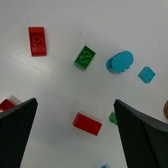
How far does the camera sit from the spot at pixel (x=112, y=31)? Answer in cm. 35.2 centimetres or so.
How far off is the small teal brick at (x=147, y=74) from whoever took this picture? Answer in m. 0.362 metres.
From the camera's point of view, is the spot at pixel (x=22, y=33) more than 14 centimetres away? yep
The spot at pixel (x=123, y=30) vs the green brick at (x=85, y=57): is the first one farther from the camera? yep
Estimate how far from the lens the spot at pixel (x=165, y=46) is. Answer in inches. The spot at pixel (x=165, y=46) sits about 15.8 inches away.
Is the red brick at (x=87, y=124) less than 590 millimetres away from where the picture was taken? yep
